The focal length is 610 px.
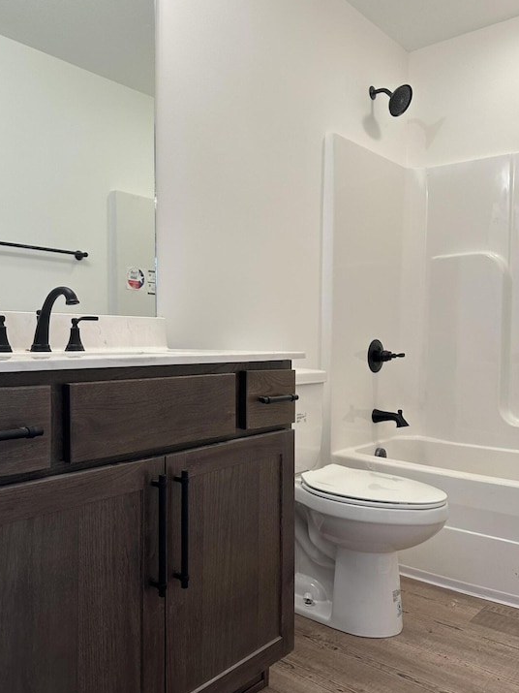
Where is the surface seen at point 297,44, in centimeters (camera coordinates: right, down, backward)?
(15, -120, -246)

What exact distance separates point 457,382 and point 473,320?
313mm

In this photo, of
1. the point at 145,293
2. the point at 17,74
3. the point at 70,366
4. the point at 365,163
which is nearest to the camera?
the point at 70,366

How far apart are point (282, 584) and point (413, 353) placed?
6.14 ft

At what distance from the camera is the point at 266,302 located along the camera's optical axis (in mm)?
2309

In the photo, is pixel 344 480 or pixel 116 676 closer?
pixel 116 676

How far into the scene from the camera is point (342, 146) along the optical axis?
2.64 meters

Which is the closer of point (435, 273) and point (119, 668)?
point (119, 668)

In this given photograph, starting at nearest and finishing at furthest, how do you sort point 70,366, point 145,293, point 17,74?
point 70,366, point 17,74, point 145,293

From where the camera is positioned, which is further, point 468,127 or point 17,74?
point 468,127

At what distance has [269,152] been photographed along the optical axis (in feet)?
7.62

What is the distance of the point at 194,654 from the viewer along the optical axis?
1.28 metres

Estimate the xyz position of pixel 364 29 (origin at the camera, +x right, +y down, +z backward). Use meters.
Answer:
(0.49, -1.47, -2.87)

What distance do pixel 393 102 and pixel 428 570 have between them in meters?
2.09

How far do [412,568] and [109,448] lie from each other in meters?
1.77

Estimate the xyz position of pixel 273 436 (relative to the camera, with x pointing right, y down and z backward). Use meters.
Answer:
(0.04, 0.23, -1.53)

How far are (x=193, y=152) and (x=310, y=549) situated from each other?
142 centimetres

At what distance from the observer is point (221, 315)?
2.11m

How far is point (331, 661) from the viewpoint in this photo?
1797 millimetres

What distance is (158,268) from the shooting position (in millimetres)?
1879

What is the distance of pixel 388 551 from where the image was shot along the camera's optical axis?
1.89 metres

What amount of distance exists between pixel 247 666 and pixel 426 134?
2728 millimetres

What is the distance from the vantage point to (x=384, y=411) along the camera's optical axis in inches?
117
